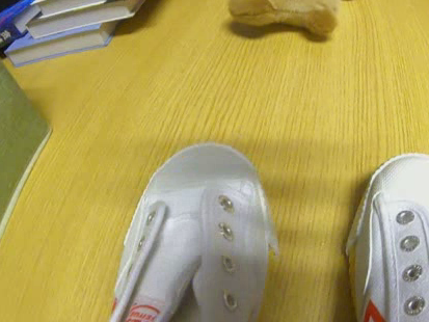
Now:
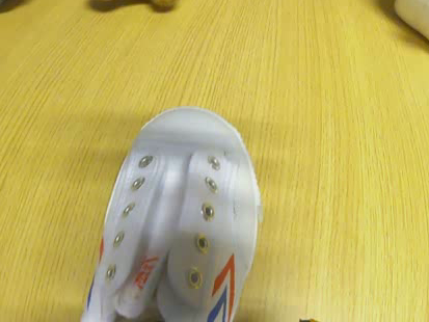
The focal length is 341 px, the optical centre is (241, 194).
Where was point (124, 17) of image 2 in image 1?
[278, 45]
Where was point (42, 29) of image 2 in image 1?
[184, 55]
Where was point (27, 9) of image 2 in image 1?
[154, 32]
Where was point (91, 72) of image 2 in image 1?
[269, 105]
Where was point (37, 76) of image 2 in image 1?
[201, 107]
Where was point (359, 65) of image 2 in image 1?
out of view
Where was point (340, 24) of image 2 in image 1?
out of view
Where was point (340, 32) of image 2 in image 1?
out of view
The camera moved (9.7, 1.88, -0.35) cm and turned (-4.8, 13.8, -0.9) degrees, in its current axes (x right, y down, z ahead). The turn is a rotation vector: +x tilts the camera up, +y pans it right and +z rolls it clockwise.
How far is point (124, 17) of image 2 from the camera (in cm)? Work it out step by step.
Match in image 1: (278, 45)
Lens distortion: too large to triangulate
Depth by eye ~ 31.8 cm
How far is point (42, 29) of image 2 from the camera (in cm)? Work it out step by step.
Match in image 1: (184, 55)
Lens distortion: too large to triangulate
Depth by eye ~ 30.6 cm
